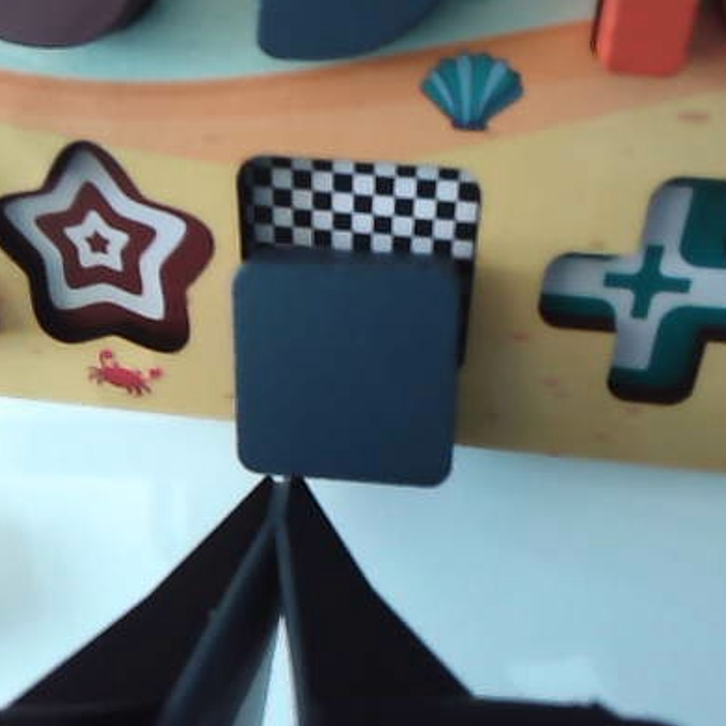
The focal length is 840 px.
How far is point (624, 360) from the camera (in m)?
0.136
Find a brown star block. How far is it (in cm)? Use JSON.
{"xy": [110, 259], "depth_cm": 14.0}
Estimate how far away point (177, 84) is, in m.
0.120
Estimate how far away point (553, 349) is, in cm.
13.4
